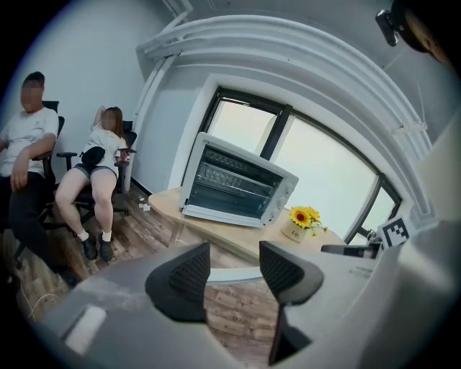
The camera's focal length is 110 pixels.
### What's the minimum gripper opening that fits around the oven in centimeters? No need to be exact. Say it as you would aloud.
twenty-five centimetres

### What's the camera's distance to the handle in centimeters? No need to be exact. Say it as you would aloud.
twenty-one centimetres

